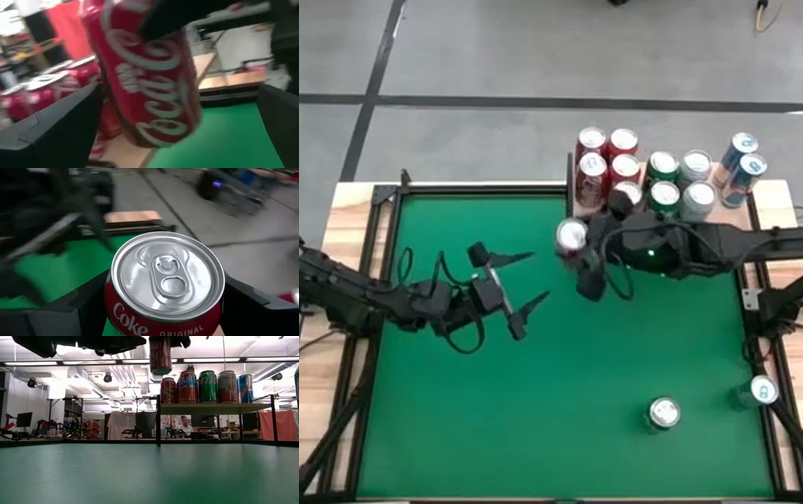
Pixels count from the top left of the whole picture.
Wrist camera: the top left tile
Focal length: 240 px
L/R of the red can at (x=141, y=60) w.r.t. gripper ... left
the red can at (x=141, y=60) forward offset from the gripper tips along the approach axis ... 0.040 m
